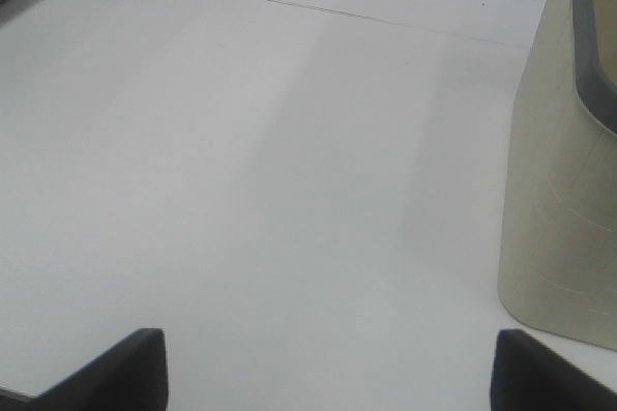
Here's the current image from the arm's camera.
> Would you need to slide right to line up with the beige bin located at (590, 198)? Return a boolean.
true
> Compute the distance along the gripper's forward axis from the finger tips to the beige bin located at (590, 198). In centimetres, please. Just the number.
17.7
